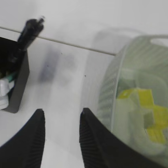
(1) Distance between end-effector fingertips and the bright yellow zigzag paper strip at (146, 98)?
A. 12.4 inches
B. 30.5 inches
C. 19.5 inches
D. 7.9 inches
Solution: D
